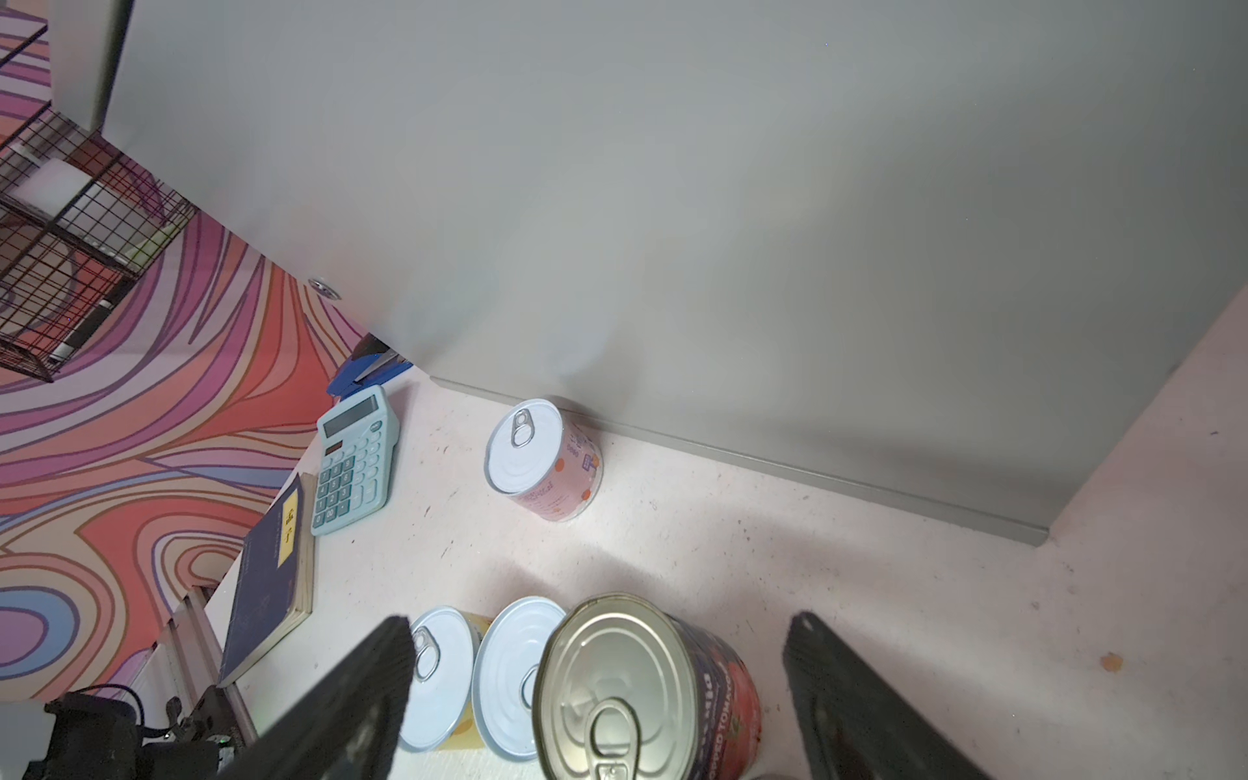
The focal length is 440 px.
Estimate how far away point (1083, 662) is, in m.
0.187
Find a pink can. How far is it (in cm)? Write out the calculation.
Pixel: (543, 461)
Edges: (498, 424), (587, 504)
Size in the image = sqrt((587 - 498)^2 + (504 - 424)^2) = 120 px
Real size: about 9.3 cm
Distance from the camera = focal length * real size / size in the image = 440 * 9.3 / 120 = 34.1 cm
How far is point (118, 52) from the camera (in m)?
0.196
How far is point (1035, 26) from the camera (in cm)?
6.7
